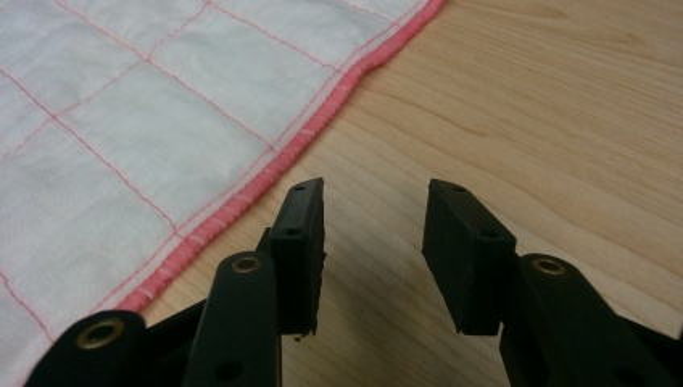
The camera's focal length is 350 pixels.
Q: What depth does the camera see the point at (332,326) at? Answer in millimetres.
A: 106 mm.
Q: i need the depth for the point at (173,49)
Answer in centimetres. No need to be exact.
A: 17 cm.
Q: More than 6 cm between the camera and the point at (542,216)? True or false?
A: True.
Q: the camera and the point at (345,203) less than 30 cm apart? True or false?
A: True.
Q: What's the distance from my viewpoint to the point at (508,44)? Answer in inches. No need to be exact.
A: 7 in.
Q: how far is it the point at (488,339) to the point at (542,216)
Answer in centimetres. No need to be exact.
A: 5 cm.
